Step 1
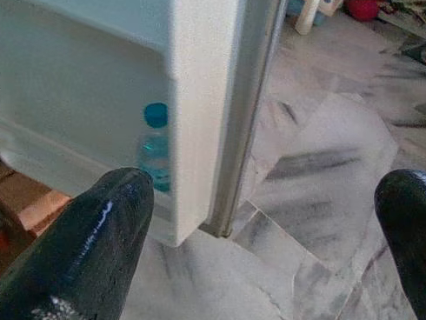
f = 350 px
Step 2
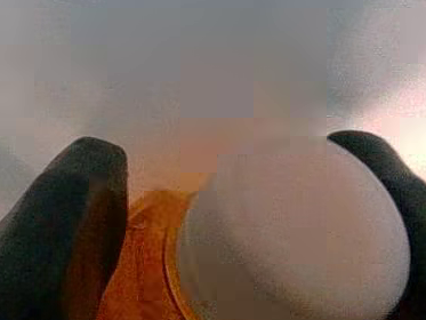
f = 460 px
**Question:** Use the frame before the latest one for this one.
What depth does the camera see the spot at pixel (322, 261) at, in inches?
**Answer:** 35.2 in

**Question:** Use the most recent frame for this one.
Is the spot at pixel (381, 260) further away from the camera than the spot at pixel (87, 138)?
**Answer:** No

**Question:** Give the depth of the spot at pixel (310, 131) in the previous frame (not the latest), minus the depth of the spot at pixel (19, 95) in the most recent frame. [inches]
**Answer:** 43.0 in

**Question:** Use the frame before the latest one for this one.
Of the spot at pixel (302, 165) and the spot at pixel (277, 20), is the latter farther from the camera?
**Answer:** No

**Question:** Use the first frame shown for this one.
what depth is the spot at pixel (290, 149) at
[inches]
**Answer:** 44.9 in

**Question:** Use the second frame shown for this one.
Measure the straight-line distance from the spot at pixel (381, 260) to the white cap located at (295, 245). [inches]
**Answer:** 0.5 in

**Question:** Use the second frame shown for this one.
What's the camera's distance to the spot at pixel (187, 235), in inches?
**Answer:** 2.7 in

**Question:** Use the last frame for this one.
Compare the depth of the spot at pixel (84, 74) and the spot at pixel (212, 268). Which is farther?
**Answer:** The spot at pixel (84, 74)

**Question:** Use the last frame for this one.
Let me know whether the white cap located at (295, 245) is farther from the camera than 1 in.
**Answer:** Yes

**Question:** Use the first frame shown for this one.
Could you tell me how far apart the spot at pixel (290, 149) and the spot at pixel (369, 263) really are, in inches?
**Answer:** 16.6 in

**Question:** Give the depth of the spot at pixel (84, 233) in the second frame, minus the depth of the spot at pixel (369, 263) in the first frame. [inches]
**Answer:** -32.9 in

